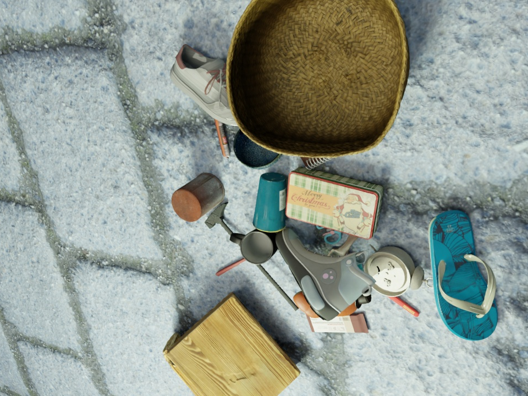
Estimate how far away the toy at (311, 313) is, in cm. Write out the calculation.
Edge pixels: (292, 299), (354, 311)
True size ≈ 14.7 cm
Apparent size = √((354 − 292)² + (311 − 299)²) = 63 px
Focal length ≈ 500 px
Depth = focal length × true size / apparent size = 500 × 14.7 / 63 = 116.7 cm
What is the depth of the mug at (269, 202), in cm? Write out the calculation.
Edge pixels: (271, 172), (268, 232)
True size ≈ 13.7 cm
Apparent size = √((271 − 268)² + (232 − 172)²) = 60 px
Depth = focal length × true size / apparent size = 500 × 13.7 / 60 = 114.2 cm
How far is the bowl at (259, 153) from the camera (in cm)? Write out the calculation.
Edge pixels: (234, 136), (276, 162)
True size ≈ 10.7 cm
Apparent size = √((276 − 234)² + (162 − 136)²) = 49 px
Depth = focal length × true size / apparent size = 500 × 10.7 / 49 = 109.2 cm
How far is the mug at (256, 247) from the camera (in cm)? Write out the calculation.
Edge pixels: (230, 240), (275, 240)
True size ≈ 10.6 cm
Apparent size = 275 − 230 = 45 px
Depth = focal length × true size / apparent size = 500 × 10.6 / 45 = 117.8 cm
